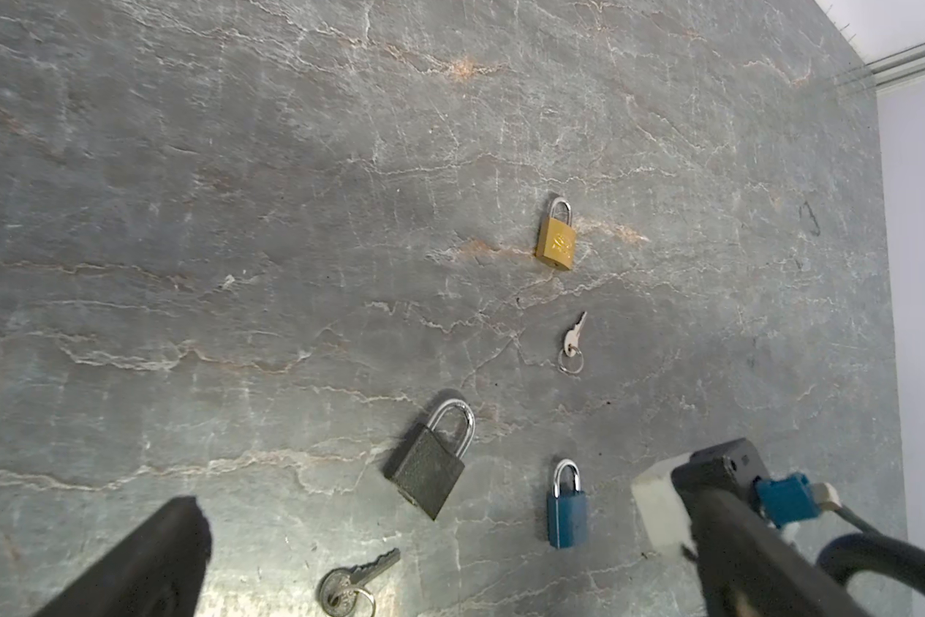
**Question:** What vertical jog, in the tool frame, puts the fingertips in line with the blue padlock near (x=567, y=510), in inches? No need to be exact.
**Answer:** 6 inches down

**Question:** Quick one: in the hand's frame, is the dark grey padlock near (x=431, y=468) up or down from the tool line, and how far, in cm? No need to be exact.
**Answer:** 10 centimeters down

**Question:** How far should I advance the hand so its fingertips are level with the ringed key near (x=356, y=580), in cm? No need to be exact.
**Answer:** 7 centimeters

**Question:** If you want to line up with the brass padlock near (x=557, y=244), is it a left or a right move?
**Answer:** right

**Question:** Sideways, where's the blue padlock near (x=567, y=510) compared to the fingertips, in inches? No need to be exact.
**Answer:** 3 inches right

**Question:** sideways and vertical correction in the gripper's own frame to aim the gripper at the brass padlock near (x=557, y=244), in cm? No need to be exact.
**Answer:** 8 centimeters right; 5 centimeters down

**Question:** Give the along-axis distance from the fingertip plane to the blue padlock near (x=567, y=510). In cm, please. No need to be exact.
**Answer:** 12 centimeters

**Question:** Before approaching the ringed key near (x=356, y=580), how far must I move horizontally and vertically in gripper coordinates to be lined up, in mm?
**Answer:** 35 millimeters left; 134 millimeters down

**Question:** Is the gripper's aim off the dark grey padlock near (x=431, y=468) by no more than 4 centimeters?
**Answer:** no

